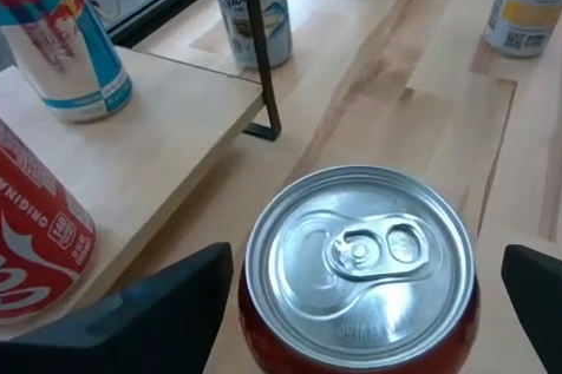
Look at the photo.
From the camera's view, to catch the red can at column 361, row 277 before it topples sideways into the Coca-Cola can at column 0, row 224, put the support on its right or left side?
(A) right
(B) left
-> B
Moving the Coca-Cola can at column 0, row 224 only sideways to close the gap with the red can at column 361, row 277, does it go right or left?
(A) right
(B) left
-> A
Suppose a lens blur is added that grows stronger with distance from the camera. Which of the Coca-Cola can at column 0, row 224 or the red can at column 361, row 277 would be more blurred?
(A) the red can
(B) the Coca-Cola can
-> B
